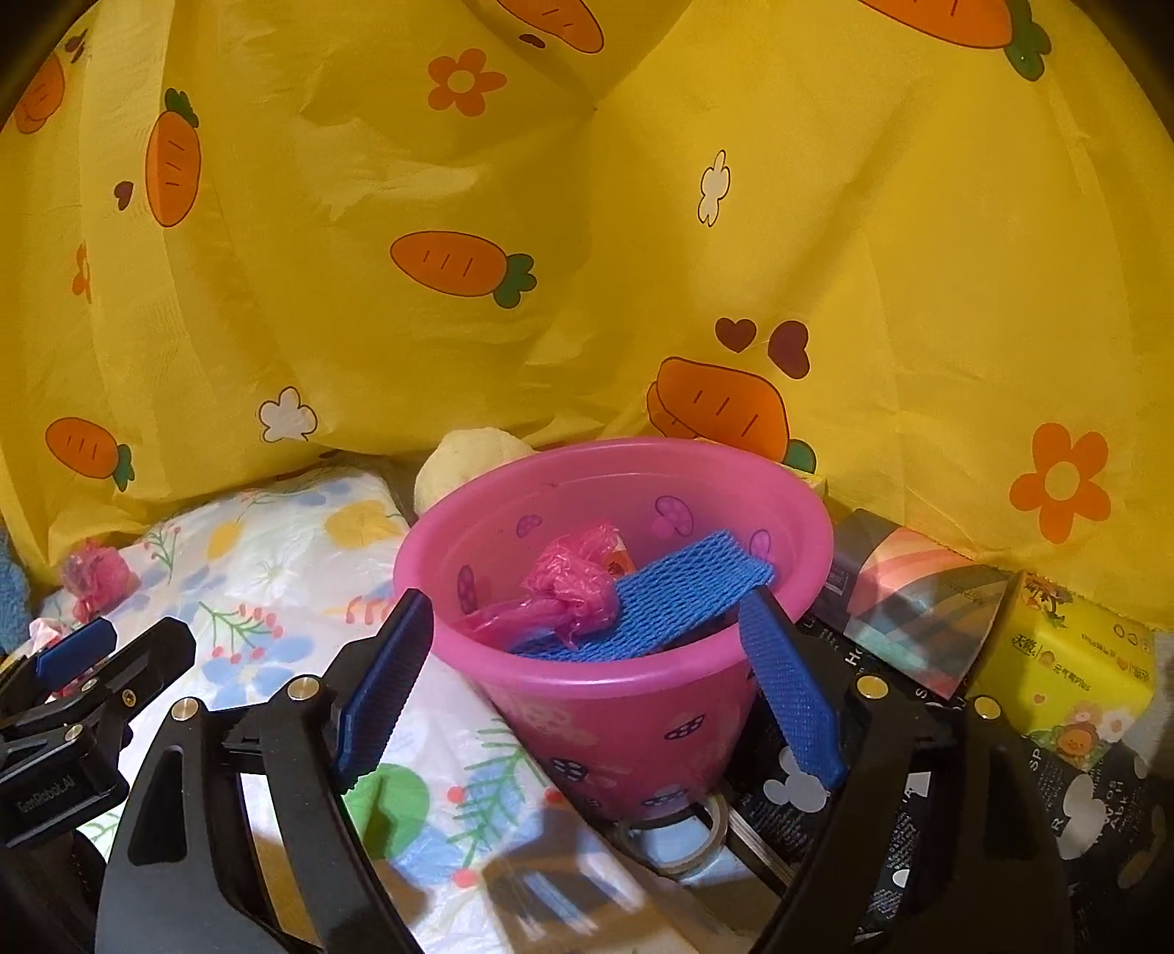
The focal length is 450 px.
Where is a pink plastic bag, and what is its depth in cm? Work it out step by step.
Pixel: (572, 601)
Opposite edges: (531, 571), (586, 634)
Span in the image = √((586 - 531)² + (634 - 571)²) = 84 px
Physical span ≈ 4.9 cm
Depth = focal length × physical span / span in the image = 450 × 4.9 / 84 = 26.2 cm
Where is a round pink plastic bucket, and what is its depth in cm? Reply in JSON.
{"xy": [637, 740], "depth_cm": 18.9}
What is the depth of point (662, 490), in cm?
34.9
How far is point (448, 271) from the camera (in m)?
0.463
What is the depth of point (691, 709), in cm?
18.3
